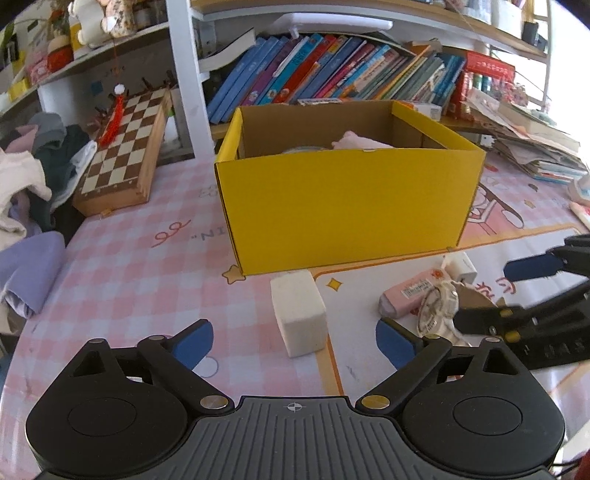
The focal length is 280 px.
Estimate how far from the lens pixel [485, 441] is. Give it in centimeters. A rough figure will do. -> Approx. 4 cm.
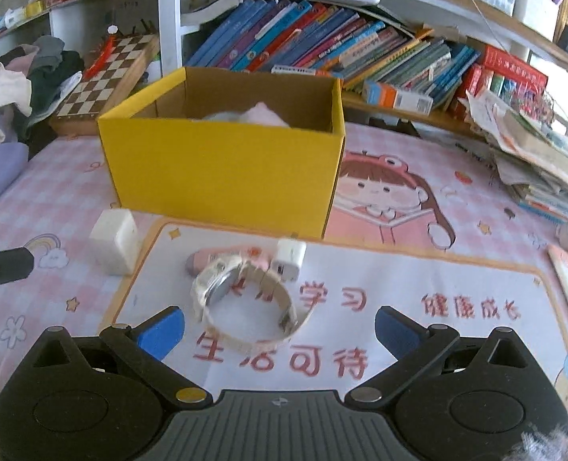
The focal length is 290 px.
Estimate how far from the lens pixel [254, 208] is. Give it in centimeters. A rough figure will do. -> Approx. 29 cm.
